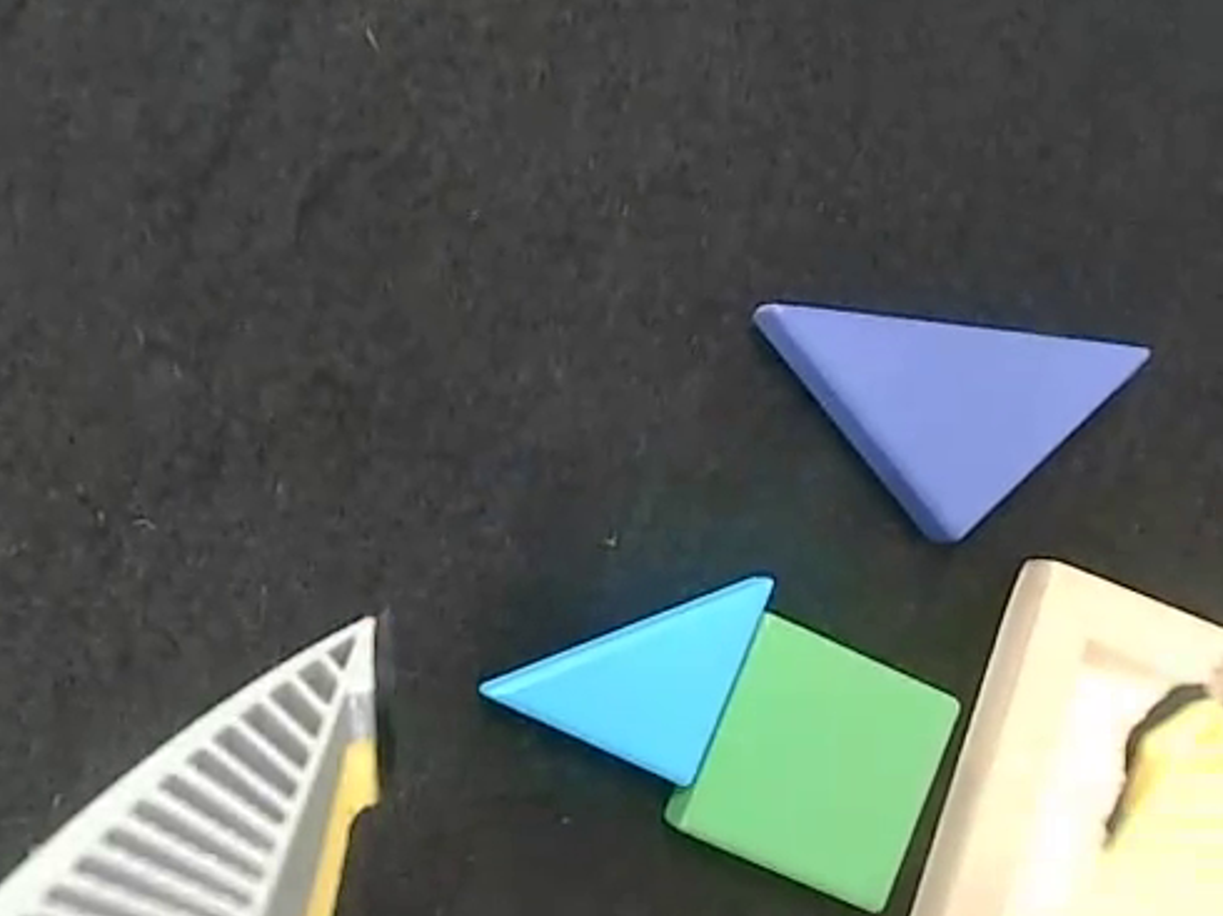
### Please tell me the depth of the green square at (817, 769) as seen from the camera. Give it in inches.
In this image, the depth of the green square at (817, 769) is roughly 6.6 inches.

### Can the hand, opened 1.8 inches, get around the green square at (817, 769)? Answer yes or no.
Yes.

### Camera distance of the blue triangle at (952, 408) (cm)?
The blue triangle at (952, 408) has a depth from the camera of 17.5 centimetres.

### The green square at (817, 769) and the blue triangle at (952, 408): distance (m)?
The distance from the green square at (817, 769) to the blue triangle at (952, 408) is 0.059 metres.

